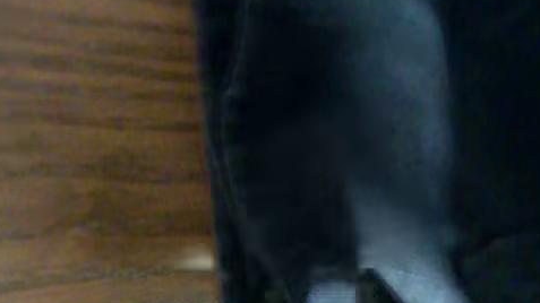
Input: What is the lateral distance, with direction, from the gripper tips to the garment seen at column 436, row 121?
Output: 1.3 in to the right
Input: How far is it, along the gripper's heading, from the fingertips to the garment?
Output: 1.0 in
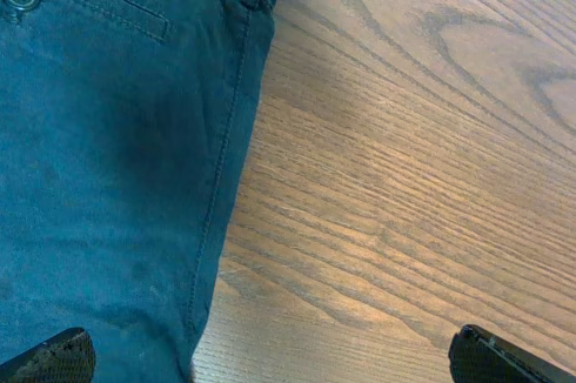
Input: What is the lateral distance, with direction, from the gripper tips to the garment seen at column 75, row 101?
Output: 3.9 in to the left
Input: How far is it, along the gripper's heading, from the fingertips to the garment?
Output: 4.9 in
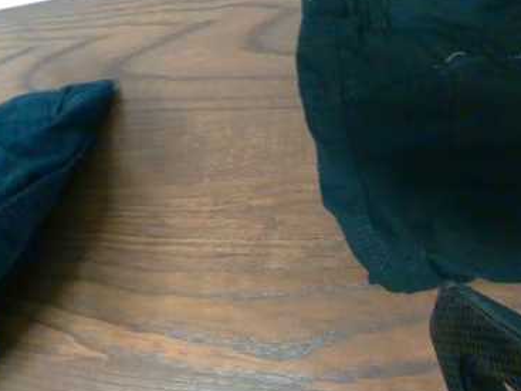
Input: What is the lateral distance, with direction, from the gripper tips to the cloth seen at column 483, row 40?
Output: 6.6 in to the right
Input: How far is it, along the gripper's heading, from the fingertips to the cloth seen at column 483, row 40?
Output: 8.2 in
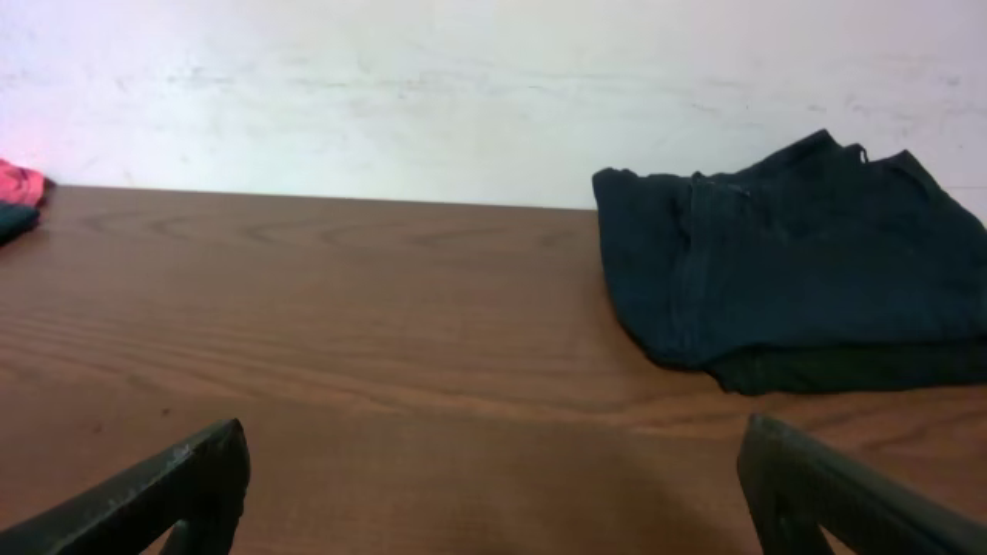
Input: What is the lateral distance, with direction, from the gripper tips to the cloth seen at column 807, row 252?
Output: 10.0 in to the right
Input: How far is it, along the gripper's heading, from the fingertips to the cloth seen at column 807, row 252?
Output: 11.8 in
